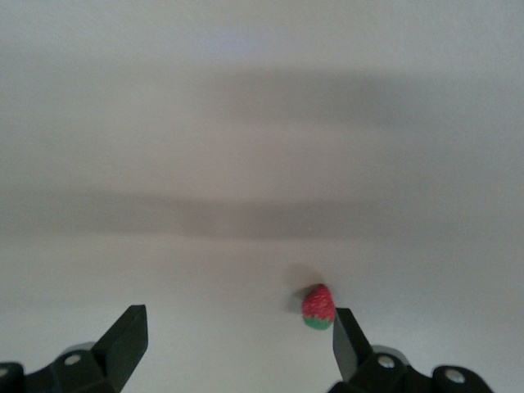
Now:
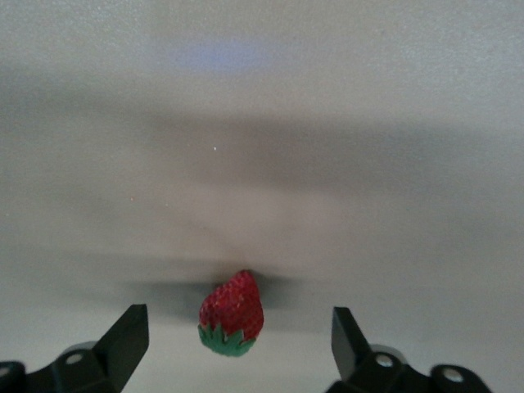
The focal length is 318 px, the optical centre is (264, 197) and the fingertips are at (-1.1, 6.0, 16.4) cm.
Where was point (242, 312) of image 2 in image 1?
[328, 309]
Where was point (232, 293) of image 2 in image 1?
[321, 300]
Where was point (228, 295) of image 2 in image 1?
[318, 301]
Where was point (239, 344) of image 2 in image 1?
[326, 323]
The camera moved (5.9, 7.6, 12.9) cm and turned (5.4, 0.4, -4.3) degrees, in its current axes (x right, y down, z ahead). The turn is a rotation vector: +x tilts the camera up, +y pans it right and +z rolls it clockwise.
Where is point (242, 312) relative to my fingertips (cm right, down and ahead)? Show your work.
Match in image 1: (328, 309)
Lens distortion: small
Corrected for the turn = (328, 309) rotated by (-5.4, -0.4, 4.3) degrees = (318, 348)
Shift in x = 318 - 242 = 76 px
Pixels from centre = 318 - 264 = 54 px
Depth = (focal length * move right - pixels from centre * move ahead) / shift = (318 * 5.9 - 54 * 12.9) / 76 = (1876.2 - 696.6) / 76 = 1179.6 / 76 = 15.5 cm
Right of the camera = (x - centre x) * depth / focal length = (242 - 264) * 15.5 / 318 = -1.1 cm
Down from the camera = (y - centre y) * depth / focal length = (312 - 197) * 15.5 / 318 = 5.6 cm
From the fingertips = (right, down, depth) - fingertips = (-1.1, 5.6, 15.5) - (-1.1, 6.0, 16.4) = (0.0, -0.4, -0.9) cm
Between the fingers? yes
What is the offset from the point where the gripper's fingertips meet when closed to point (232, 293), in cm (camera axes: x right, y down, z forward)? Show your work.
Match in image 1: (321, 300)
Lens distortion: small
Corrected for the turn = (321, 300) rotated by (-5.4, -0.4, 4.3) degrees = (311, 338)
Shift in x = 311 - 232 = 79 px
Pixels from centre = 311 - 264 = 47 px
Depth = (focal length * move right - pixels from centre * move ahead) / shift = (318 * 5.9 - 47 * 12.9) / 79 = (1876.2 - 606.3) / 79 = 1269.9 / 79 = 16.1 cm
Right of the camera = (x - centre x) * depth / focal length = (232 - 264) * 16.1 / 318 = -1.6 cm
Down from the camera = (y - centre y) * depth / focal length = (293 - 197) * 16.1 / 318 = 4.9 cm
From the fingertips = (right, down, depth) - fingertips = (-1.6, 4.9, 16.1) - (-1.1, 6.0, 16.4) = (-0.5, -1.1, -0.3) cm
Between the fingers? maybe
